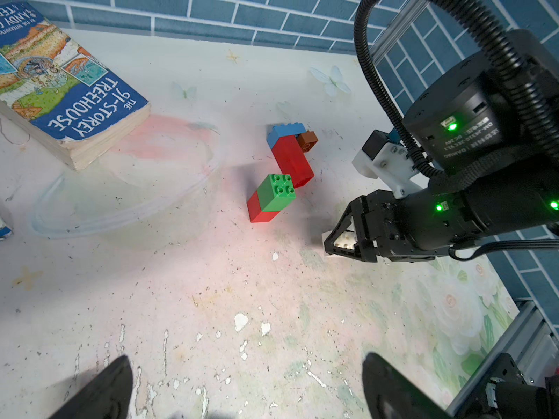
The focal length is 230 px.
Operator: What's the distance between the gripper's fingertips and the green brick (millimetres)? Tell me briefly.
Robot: 214 millimetres.
